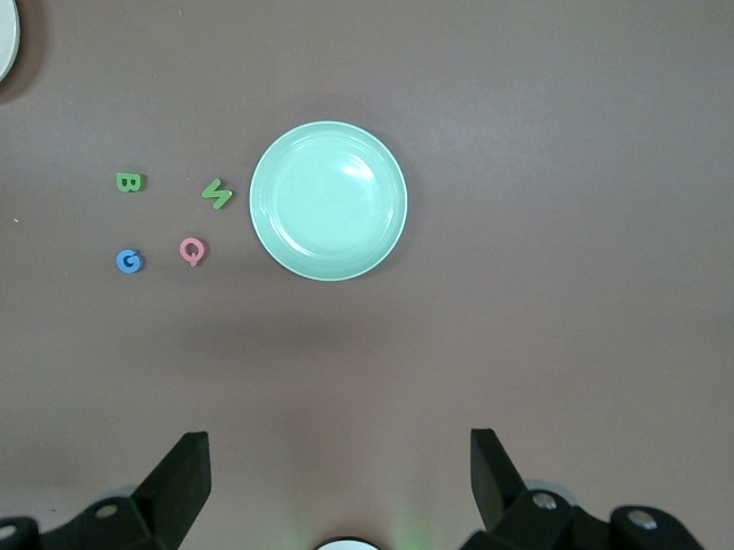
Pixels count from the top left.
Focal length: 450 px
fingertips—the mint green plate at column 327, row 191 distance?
about 44.6 centimeters
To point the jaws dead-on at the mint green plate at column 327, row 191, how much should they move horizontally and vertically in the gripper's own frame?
4.0 centimeters to the left and 12.1 centimeters up
